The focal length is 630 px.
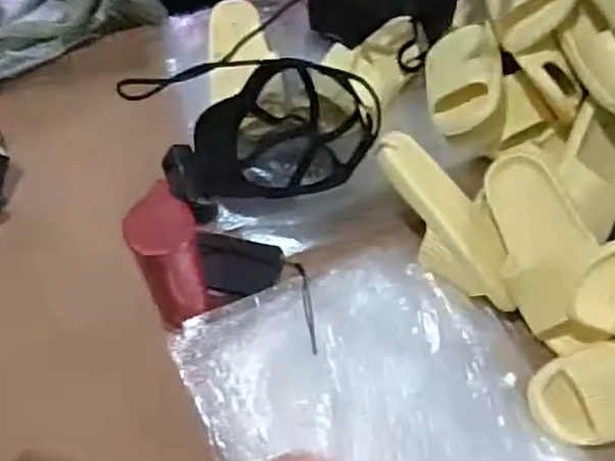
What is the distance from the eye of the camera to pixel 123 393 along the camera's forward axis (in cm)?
76.9

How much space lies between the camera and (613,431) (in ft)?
2.331

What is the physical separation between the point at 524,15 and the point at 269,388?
0.582 metres

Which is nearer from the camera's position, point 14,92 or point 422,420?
point 422,420

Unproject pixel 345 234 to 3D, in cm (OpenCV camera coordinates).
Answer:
(5.0, 0.6, 84.8)

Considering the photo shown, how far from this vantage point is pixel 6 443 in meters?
0.685

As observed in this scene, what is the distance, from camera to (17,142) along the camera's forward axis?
2.921ft

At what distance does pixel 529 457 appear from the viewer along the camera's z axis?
2.243 feet

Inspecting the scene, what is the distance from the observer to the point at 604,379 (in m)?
0.700

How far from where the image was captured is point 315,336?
730 mm

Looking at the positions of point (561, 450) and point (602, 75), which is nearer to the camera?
point (561, 450)

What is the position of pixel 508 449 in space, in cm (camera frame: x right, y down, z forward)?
(21.8, 23.9, 68.6)

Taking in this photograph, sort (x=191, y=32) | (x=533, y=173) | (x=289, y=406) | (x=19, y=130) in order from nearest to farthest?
1. (x=289, y=406)
2. (x=533, y=173)
3. (x=19, y=130)
4. (x=191, y=32)

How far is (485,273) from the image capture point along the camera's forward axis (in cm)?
76.2

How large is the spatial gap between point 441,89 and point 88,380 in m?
0.615

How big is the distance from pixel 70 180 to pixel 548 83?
0.660 metres

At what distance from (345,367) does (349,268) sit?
133 mm

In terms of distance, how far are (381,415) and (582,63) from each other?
0.513m

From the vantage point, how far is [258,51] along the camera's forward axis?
0.964m

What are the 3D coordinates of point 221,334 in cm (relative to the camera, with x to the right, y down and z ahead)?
(-10.0, 12.1, 71.5)

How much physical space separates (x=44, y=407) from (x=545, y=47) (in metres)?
0.775

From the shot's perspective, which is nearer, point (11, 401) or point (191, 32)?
point (11, 401)

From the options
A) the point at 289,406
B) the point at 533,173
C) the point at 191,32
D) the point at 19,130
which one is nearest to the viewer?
the point at 289,406
